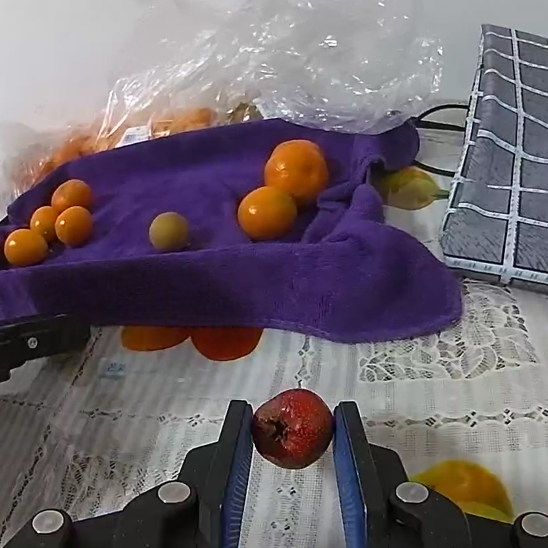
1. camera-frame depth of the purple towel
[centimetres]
17.4
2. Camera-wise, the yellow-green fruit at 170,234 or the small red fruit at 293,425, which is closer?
small red fruit
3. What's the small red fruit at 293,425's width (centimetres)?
2.3
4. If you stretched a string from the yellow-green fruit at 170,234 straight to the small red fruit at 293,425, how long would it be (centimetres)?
17.6
